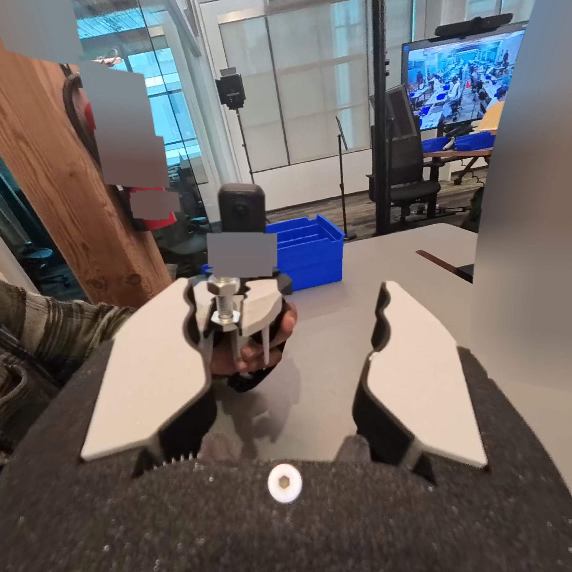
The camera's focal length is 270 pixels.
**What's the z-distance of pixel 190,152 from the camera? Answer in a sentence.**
The distance from the camera to pixel 190,152 is 4344 millimeters.

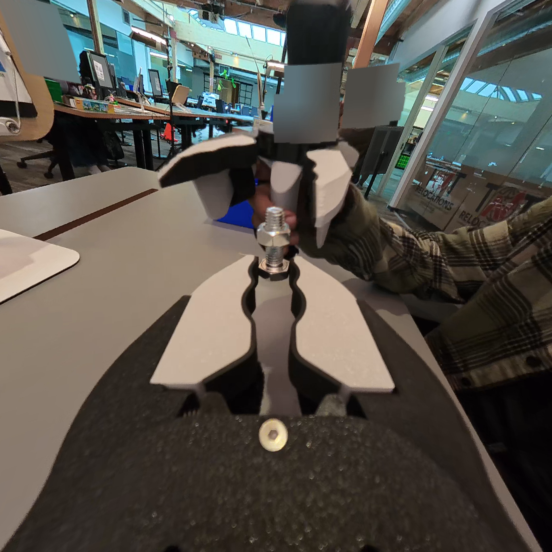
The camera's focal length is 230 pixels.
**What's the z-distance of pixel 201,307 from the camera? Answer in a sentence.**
The distance from the camera to pixel 201,307 is 88 millimeters.

